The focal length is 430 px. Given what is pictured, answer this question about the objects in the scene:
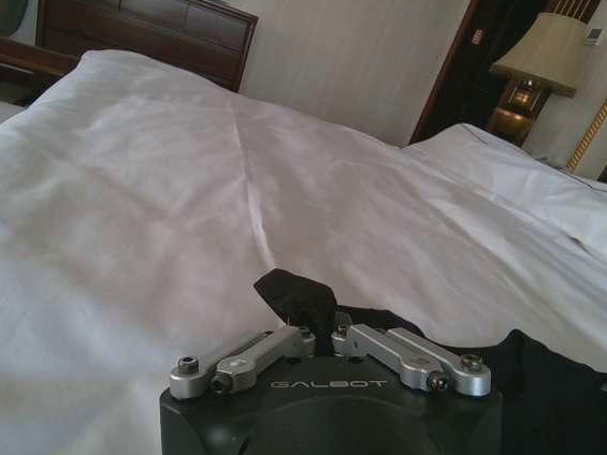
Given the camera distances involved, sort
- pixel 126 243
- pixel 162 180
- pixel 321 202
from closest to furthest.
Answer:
pixel 126 243, pixel 162 180, pixel 321 202

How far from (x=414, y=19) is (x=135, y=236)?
3387mm

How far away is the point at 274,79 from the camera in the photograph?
3.135 metres

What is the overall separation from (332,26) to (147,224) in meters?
3.085

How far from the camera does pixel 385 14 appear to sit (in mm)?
3117

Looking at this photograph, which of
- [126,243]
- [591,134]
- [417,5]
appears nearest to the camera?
[126,243]

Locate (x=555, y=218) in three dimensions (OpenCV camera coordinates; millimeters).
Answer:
(567, -21, 962)

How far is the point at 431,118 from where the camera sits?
11.220ft

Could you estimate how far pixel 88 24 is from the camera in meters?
2.298

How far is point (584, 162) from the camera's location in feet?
6.859

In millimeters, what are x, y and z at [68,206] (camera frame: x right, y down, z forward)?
(-199, -18, 353)

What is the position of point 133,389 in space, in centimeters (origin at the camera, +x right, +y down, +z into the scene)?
(-8.7, 8.3, 21.7)

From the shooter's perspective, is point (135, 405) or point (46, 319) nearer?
point (135, 405)

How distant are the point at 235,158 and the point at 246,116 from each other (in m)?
0.373

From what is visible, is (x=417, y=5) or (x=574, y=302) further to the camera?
(x=417, y=5)

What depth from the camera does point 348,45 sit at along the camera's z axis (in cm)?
315.3

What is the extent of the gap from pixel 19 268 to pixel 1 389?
90mm

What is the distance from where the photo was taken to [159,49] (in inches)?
95.98

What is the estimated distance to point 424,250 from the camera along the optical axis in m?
0.536

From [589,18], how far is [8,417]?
286.5 centimetres

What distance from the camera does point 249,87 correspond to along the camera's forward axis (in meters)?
3.114

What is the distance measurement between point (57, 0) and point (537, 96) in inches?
102.70

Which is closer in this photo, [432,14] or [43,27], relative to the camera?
[43,27]
